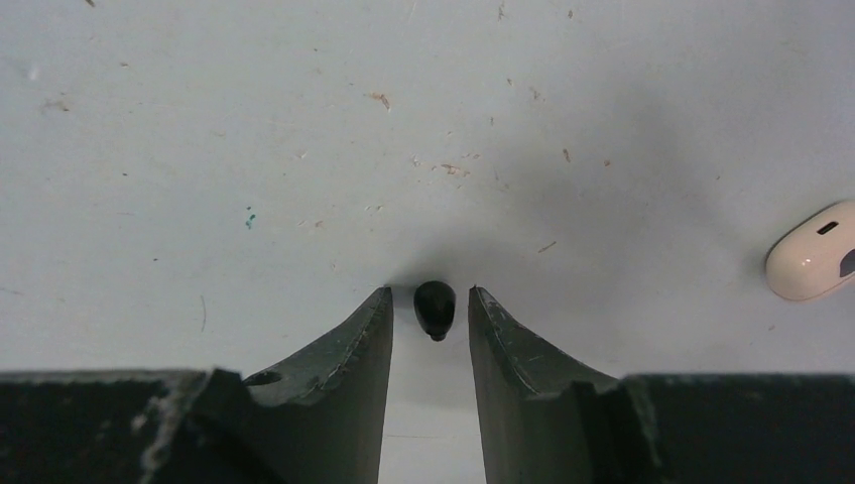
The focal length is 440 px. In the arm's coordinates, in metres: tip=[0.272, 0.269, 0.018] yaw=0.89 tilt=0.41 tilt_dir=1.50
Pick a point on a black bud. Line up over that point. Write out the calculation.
Black bud: at (435, 297)
Going straight down, the gripper lands at: (429, 293)
Offset right in the image ≈ 0.003 m
Offset up in the image ≈ -0.002 m
Image right, in the arm's axes = (cos(yaw), sin(yaw)) = (cos(0.89), sin(0.89)) = (0.629, 0.777)
Image up, in the arm's axes = (-sin(yaw), cos(yaw)) = (-0.777, 0.629)
Move = offset right × image right + offset up × image up = 0.003 × (0.629, 0.777) + (-0.002) × (-0.777, 0.629) = (0.003, 0.001) m
New position = tip + move = (0.272, 0.269) + (0.003, 0.001) = (0.275, 0.270) m
Length of the move = √(0.003² + 0.001²) = 0.003 m
Already lined up (within 0.02 m)? 0.003 < 0.02, so yes
